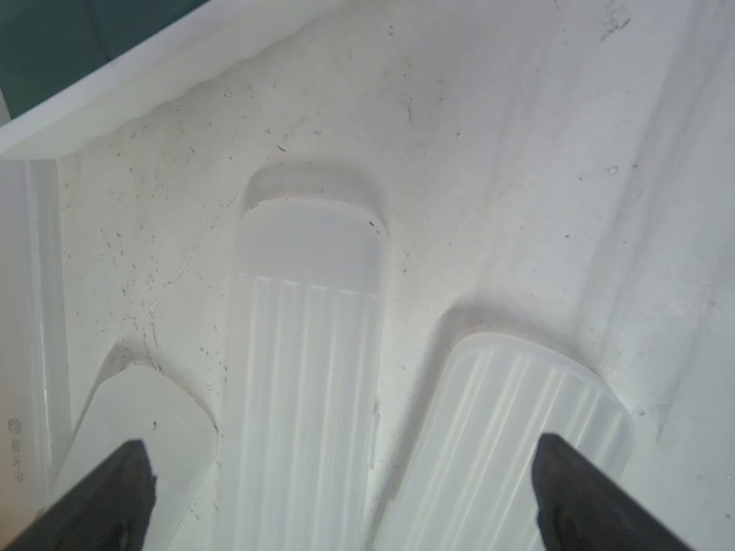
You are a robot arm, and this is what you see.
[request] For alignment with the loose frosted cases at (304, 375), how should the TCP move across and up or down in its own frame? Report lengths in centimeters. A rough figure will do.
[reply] 2 centimeters left, 7 centimeters down
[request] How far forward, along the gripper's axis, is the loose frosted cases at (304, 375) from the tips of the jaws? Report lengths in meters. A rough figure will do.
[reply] 0.09 meters
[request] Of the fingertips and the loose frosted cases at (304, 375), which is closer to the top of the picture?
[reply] the loose frosted cases at (304, 375)
